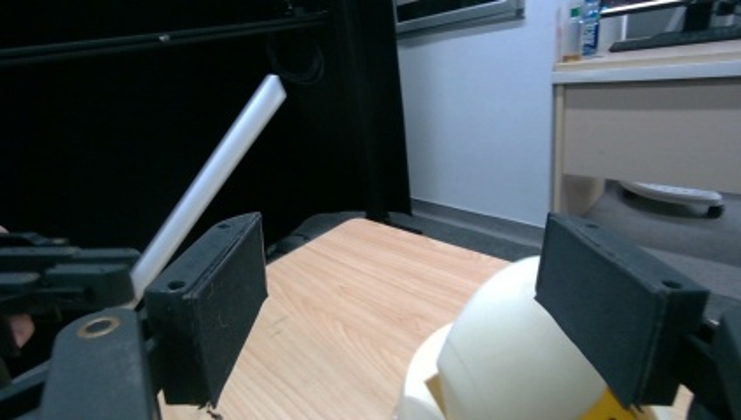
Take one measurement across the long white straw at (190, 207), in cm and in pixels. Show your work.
Real size: about 13.9 cm
Edge pixels: (135, 286), (279, 82)
Apparent size = sqrt((279 - 135)^2 + (286 - 82)^2) = 250 px
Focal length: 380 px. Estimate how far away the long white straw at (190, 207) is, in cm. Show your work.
Distance = focal length * real size / apparent size = 380 * 13.9 / 250 = 21.1 cm
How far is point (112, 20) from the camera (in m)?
1.11
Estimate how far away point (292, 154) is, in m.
1.66
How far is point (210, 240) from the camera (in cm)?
8.3
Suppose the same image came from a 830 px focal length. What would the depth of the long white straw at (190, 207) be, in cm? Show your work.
Distance = focal length * real size / apparent size = 830 * 13.9 / 250 = 46.1 cm
